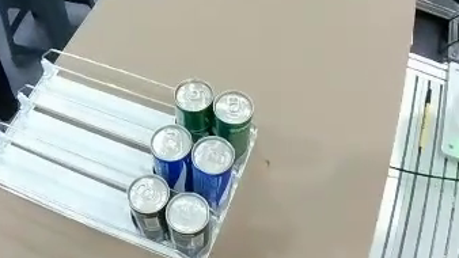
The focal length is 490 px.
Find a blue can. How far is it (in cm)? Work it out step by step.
Pixel: (171, 141)
Endpoints: (154, 158), (189, 158)
Size in the image = 189 - 154 = 35 px
Real size ~ 4.2 cm
Depth = focal length * real size / size in the image = 490 * 4.2 / 35 = 58.8 cm
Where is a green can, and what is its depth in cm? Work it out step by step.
Pixel: (235, 107)
Endpoints: (215, 124), (250, 124)
Size in the image = 250 - 215 = 35 px
Real size ~ 4.5 cm
Depth = focal length * real size / size in the image = 490 * 4.5 / 35 = 63.0 cm
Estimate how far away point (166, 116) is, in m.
0.77
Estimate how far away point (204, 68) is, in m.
0.82
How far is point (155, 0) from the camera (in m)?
0.91
